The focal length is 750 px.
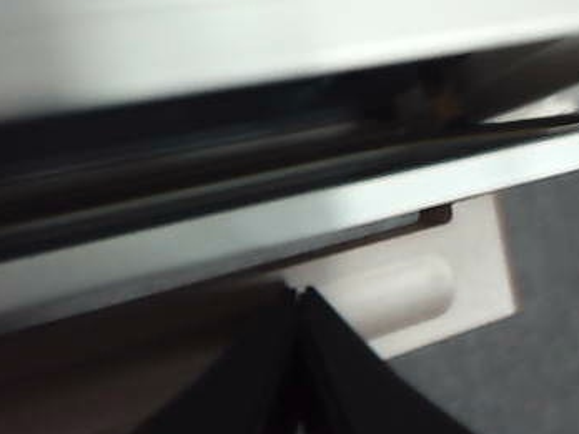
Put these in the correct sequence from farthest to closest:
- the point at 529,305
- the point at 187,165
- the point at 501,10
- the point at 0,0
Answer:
the point at 529,305
the point at 187,165
the point at 501,10
the point at 0,0

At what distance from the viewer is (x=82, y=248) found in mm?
92

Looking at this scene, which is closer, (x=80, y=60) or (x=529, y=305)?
(x=80, y=60)

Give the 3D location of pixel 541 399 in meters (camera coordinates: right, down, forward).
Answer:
(0.122, 0.088, 0.374)

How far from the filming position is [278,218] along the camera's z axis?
10.0 cm

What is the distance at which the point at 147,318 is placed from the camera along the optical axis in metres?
0.125

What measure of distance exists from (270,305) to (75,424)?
3.6 cm

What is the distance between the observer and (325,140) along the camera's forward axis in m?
0.149

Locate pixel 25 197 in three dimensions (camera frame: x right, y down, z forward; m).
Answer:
(-0.047, -0.004, 0.136)

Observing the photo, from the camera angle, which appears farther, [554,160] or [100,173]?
[100,173]

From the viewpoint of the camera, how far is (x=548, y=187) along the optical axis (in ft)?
1.304

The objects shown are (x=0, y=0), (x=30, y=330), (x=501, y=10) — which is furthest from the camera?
(x=30, y=330)

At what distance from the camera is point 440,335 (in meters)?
0.147

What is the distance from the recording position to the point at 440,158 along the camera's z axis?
0.363 feet

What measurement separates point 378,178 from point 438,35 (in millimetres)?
22

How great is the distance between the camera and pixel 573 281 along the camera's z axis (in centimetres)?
39.3

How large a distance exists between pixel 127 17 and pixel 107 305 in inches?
2.44

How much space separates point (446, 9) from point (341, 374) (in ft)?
0.159

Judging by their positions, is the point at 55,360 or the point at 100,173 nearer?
the point at 55,360

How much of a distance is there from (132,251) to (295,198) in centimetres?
2.2

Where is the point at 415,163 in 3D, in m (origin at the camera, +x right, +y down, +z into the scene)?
(0.018, -0.008, 0.110)

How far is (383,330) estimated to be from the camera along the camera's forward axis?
0.465ft

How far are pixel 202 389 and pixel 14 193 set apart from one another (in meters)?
0.062
